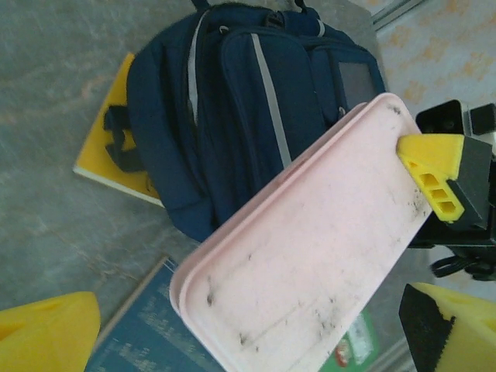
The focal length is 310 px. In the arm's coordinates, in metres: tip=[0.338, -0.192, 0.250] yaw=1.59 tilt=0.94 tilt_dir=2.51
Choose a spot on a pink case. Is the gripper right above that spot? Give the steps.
Pink case: pixel (271, 292)
Spot straight below the gripper: (172, 289)
Error right in the picture ≈ 0.047 m
Error up in the picture ≈ -0.003 m
Picture right, in the arm's axes = (cos(yaw), sin(yaw)) = (cos(1.59), sin(1.59)) = (-0.019, 1.000)
Picture up, in the arm's axes = (-sin(yaw), cos(yaw)) = (-1.000, -0.019)
Move = error right × picture right + error up × picture up = 0.047 × (-0.019, 1.000) + (-0.003) × (-1.000, -0.019) = (0.002, 0.047) m
New position = tip + move = (0.338, -0.192) + (0.002, 0.047) = (0.340, -0.145) m
Length of the move = √(0.002² + 0.047²) = 0.047 m
Lined up (within 0.02 m)? 0.047 ≥ 0.02, so no
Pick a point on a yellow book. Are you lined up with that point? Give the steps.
Yellow book: pixel (95, 164)
Spot straight below the gripper: (172, 289)
Error right in the picture ≈ -0.005 m
Error up in the picture ≈ 0.101 m
Picture right, in the arm's axes = (cos(yaw), sin(yaw)) = (cos(1.59), sin(1.59)) = (-0.019, 1.000)
Picture up, in the arm's axes = (-sin(yaw), cos(yaw)) = (-1.000, -0.019)
Move = error right × picture right + error up × picture up = -0.005 × (-0.019, 1.000) + 0.101 × (-1.000, -0.019) = (-0.101, -0.007) m
New position = tip + move = (0.338, -0.192) + (-0.101, -0.007) = (0.237, -0.199) m
Length of the move = √((-0.101)² + (-0.007)²) = 0.101 m
Lined up (within 0.02 m)? 0.101 ≥ 0.02, so no
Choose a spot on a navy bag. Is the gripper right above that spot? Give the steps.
Navy bag: pixel (238, 85)
Spot straight below the gripper: (172, 289)
Error right in the picture ≈ 0.109 m
Error up in the picture ≈ 0.191 m
Picture right, in the arm's axes = (cos(yaw), sin(yaw)) = (cos(1.59), sin(1.59)) = (-0.019, 1.000)
Picture up, in the arm's axes = (-sin(yaw), cos(yaw)) = (-1.000, -0.019)
Move = error right × picture right + error up × picture up = 0.109 × (-0.019, 1.000) + 0.191 × (-1.000, -0.019) = (-0.193, 0.105) m
New position = tip + move = (0.338, -0.192) + (-0.193, 0.105) = (0.145, -0.087) m
Length of the move = √((-0.193)² + 0.105²) = 0.220 m
Lined up (within 0.02 m)? 0.220 ≥ 0.02, so no
